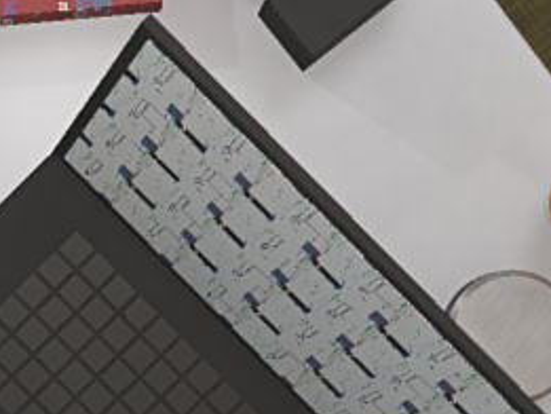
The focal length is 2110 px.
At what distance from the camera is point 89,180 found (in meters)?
1.325

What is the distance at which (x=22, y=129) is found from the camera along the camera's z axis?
1.347 m

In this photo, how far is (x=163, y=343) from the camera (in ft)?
4.374

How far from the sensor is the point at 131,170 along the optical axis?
1.273m

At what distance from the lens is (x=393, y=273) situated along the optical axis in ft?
3.749

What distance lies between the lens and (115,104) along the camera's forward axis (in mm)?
1228

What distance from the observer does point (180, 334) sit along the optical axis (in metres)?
1.335

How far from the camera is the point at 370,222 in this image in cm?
136.3
